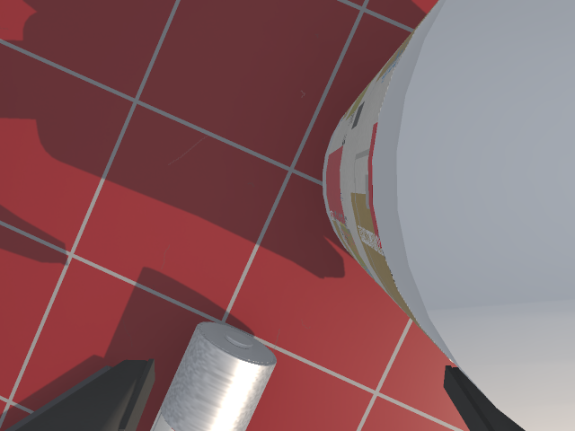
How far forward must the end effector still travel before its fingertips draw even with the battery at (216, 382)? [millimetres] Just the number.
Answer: 6
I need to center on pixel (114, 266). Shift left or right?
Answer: left
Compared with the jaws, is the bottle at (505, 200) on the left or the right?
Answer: right
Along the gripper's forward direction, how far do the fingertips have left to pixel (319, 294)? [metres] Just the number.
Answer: 0.034
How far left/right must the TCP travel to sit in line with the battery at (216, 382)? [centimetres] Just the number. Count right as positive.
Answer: -2.2
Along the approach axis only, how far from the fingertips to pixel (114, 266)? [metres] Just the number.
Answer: 0.038
